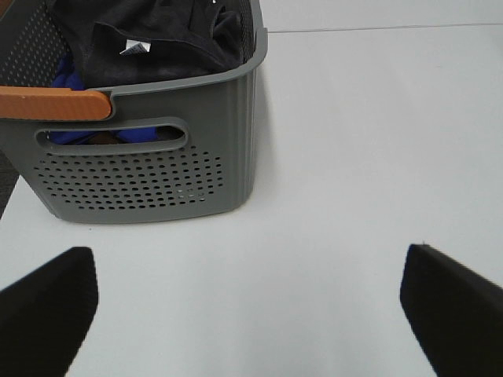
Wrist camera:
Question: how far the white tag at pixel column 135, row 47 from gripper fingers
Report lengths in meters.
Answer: 0.368

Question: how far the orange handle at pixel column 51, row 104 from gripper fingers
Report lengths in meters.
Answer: 0.226

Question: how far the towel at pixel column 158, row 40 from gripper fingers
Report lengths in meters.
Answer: 0.375

